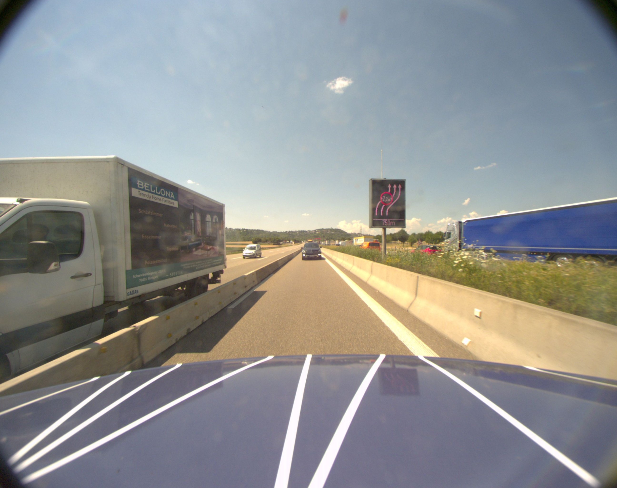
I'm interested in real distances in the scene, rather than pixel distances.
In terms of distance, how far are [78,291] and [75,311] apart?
0.87 ft

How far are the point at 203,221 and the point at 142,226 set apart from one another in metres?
2.28

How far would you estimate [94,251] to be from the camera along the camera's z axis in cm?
319

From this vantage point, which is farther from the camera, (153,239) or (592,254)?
(592,254)

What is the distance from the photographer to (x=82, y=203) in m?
3.46

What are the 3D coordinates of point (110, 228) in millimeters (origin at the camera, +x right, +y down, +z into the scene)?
(-3200, -292, 3474)

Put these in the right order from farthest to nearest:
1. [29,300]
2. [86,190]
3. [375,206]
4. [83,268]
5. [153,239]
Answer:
1. [375,206]
2. [153,239]
3. [86,190]
4. [83,268]
5. [29,300]

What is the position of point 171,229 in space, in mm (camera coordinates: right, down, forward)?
(-2973, -358, 4662)

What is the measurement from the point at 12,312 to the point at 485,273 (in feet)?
24.2

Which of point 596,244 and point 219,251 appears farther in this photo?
point 596,244

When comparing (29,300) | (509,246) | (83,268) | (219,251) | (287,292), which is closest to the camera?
(29,300)

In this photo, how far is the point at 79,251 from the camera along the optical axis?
3385mm

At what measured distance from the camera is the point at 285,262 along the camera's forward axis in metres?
18.2

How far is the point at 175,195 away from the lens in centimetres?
482

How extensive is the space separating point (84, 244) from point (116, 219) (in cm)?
54

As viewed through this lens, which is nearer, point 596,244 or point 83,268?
point 83,268

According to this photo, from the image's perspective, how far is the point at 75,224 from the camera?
2.97 m

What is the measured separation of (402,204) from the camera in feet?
35.9

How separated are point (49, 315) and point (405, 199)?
1205cm

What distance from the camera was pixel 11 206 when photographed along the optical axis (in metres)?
3.53

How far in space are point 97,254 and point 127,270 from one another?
0.45 metres

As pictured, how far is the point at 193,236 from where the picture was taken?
550cm

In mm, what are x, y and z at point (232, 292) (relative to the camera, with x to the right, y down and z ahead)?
(-2199, 1300, 6149)
